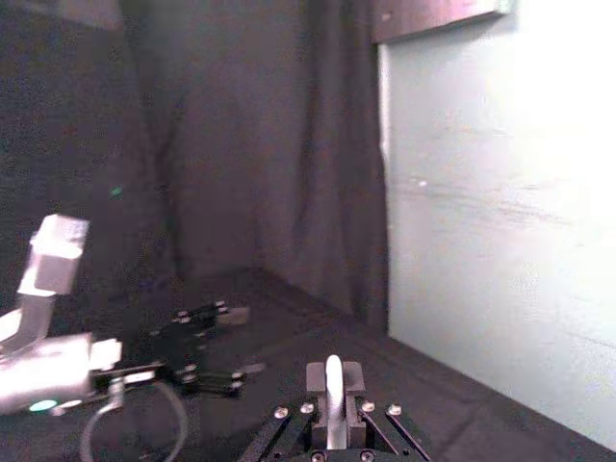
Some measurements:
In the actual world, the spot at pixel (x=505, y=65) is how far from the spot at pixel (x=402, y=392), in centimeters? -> The distance from the spot at pixel (x=505, y=65) to the spot at pixel (x=402, y=392) is 55.9 cm.
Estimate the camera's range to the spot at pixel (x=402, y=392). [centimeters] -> From where the picture was taken, the spot at pixel (x=402, y=392) is about 45.8 cm away.
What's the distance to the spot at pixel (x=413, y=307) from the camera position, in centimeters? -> The depth of the spot at pixel (x=413, y=307) is 92.0 cm.
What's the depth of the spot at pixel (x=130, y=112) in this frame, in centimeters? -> Looking through the camera, the spot at pixel (x=130, y=112) is about 68.4 cm away.
